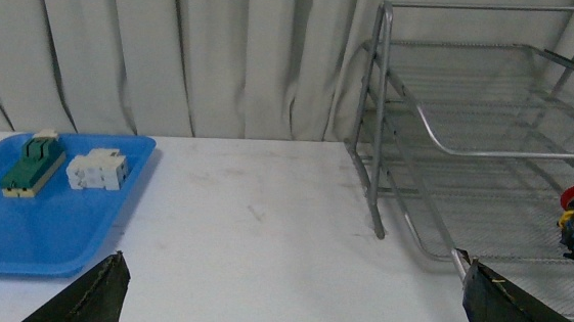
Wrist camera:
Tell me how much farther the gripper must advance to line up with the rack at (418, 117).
30.6 centimeters
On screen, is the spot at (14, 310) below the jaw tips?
yes
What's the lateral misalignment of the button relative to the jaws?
28.2 centimeters to the right
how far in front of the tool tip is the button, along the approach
22.1 centimeters
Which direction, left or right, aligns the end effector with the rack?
right
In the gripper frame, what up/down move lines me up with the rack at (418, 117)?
8.7 centimeters down
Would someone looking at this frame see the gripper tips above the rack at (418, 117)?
no
